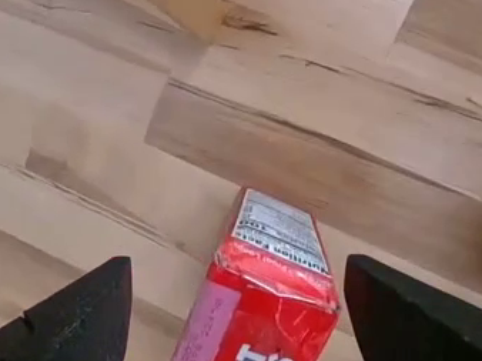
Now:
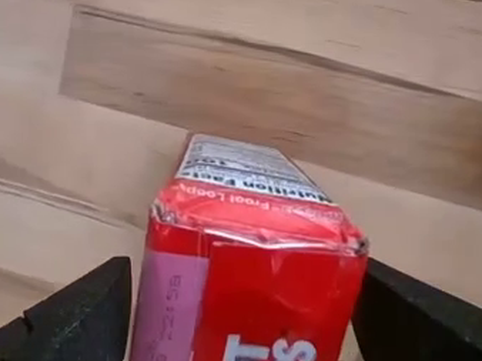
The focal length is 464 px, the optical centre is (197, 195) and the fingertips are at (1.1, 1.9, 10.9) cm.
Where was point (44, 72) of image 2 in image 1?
[135, 123]
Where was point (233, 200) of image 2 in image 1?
[264, 260]
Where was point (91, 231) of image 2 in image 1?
[147, 249]
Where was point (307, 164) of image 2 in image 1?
[328, 227]
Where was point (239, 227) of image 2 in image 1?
[264, 279]
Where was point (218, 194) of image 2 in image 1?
[256, 254]
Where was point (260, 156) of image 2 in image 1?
[292, 223]
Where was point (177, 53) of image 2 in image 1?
[238, 125]
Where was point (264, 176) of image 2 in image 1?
[289, 245]
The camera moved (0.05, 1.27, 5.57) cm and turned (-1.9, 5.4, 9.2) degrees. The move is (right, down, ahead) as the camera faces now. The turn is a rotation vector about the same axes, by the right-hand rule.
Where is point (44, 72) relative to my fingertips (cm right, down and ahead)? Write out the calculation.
Same point in image 1: (135, 123)
Lens distortion: small
Corrected for the turn = (135, 123) rotated by (1.9, -5.4, -9.2) degrees = (77, 120)
Disparity in y = 120 - 72 = 48 px
Pixels from centre = 120 - 195 = -75 px
Depth = (focal length · move down - pixels from centre · move ahead) / disparity = (464 · 1.27 - (-75) · 5.57) / 48 = (589.28 - (-417.75)) / 48 = 1007.03 / 48 = 21.0 cm
Right of the camera = (x - centre x) · depth / focal length = (44 - 197) · 21.0 / 464 = -6.9 cm
Down from the camera = (y - centre y) · depth / focal length = (72 - 195) · 21.0 / 464 = -5.6 cm
Offset = (right, down, depth) - fingertips = (-6.9, -5.6, 21.0) - (1.1, 1.9, 10.9) = (-8.0, -7.5, 10.1) cm
Between the fingers? no
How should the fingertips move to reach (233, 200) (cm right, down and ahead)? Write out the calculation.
Same point in image 1: (264, 260)
Lens distortion: small
Corrected for the turn = (264, 260) rotated by (1.9, -5.4, -9.2) degrees = (228, 236)
Disparity in y = 236 - 200 = 36 px
Pixels from centre = 236 - 195 = 41 px
Depth = (focal length · move down - pixels from centre · move ahead) / disparity = (464 · 1.27 - 41 · 5.57) / 36 = (589.28 - 228.37) / 36 = 360.91 / 36 = 10.0 cm
Right of the camera = (x - centre x) · depth / focal length = (233 - 197) · 10.0 / 464 = 0.8 cm
Down from the camera = (y - centre y) · depth / focal length = (200 - 195) · 10.0 / 464 = 0.1 cm
Offset = (right, down, depth) - fingertips = (0.8, 0.1, 10.0) - (1.1, 1.9, 10.9) = (-0.3, -1.8, -0.9) cm
Between the fingers? no
